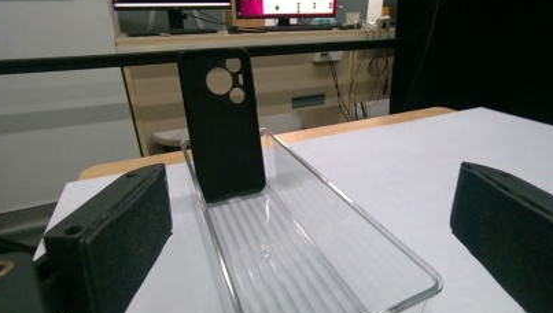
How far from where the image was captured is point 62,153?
4.127 feet

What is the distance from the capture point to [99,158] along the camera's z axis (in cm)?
132.5

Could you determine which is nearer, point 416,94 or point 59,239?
point 59,239

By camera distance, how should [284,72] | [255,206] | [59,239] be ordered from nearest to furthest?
[59,239]
[255,206]
[284,72]

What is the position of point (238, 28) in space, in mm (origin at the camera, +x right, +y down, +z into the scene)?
(-196, -657, 1514)

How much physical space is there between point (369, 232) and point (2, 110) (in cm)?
146.6

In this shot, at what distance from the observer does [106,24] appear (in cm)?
114.9

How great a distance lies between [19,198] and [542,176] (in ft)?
5.599

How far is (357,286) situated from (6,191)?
1.567 metres

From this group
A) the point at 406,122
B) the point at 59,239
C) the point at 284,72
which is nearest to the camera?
the point at 59,239

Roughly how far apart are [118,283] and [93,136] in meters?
1.438

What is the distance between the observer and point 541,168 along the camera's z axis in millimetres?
408

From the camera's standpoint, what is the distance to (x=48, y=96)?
1.166m

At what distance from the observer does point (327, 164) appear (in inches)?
16.88

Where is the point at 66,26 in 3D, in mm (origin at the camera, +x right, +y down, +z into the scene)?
(-787, -487, 1104)

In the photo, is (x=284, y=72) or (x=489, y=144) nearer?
(x=489, y=144)

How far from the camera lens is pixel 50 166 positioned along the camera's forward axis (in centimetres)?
126.0

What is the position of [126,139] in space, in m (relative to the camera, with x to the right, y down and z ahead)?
(-0.678, -0.078, 1.342)

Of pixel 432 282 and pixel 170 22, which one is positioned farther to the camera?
pixel 170 22

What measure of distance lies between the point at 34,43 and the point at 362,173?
129.7cm

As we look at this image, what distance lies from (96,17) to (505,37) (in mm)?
1603

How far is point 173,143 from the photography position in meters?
1.896

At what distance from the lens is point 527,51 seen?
3.607 ft
